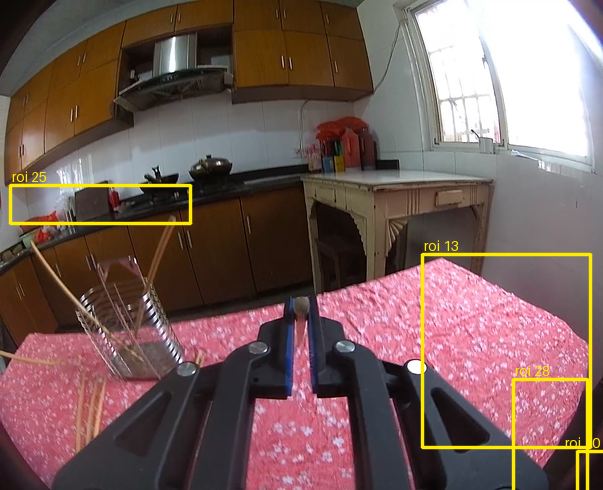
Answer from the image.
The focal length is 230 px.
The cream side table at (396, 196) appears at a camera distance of 66 cm.
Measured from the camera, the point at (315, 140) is 180 cm away.
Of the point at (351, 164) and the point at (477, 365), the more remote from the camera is the point at (351, 164).
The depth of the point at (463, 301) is 35 cm.
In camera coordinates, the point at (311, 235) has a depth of 136 cm.
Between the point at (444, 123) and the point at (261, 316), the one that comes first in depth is the point at (261, 316).
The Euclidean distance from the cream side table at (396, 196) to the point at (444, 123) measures 107 cm.
